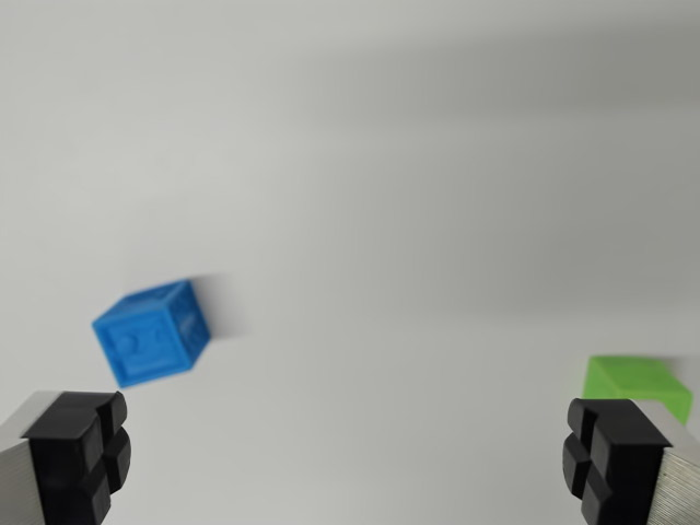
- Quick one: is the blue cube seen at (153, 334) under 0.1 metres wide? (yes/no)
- yes
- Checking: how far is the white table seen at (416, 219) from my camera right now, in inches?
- 16.1 inches
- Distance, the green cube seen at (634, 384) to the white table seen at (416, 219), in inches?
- 7.6 inches
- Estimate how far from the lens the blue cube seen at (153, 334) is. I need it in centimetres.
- 38.7 centimetres
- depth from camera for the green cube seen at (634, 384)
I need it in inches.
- 15.4 inches
